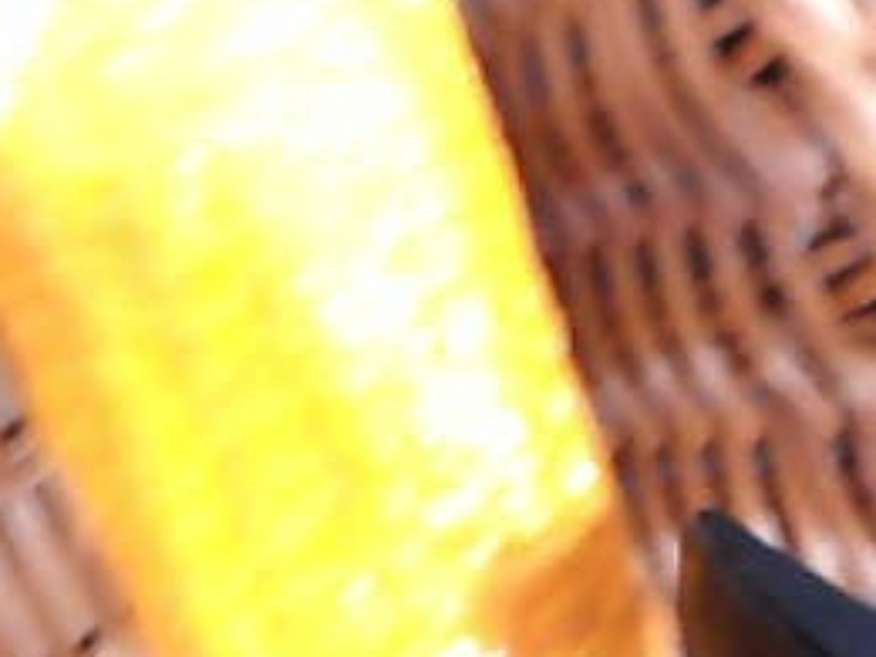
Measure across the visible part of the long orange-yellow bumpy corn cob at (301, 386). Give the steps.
Real span ≈ 4.3 cm
Edges: (71, 488), (546, 279)
Span in pixels = √((546 - 71)² + (488 - 279)²) = 519 px
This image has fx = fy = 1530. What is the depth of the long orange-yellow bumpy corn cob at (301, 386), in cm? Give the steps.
Depth = focal length · real span / span in pixels = 1530 · 4.3 / 519 = 12.7 cm
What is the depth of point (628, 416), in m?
0.150
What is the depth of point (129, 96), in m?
0.113
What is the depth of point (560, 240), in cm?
14.7
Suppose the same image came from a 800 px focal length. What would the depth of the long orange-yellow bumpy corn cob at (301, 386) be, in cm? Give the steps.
Depth = focal length · real span / span in pixels = 800 · 4.3 / 519 = 6.6 cm
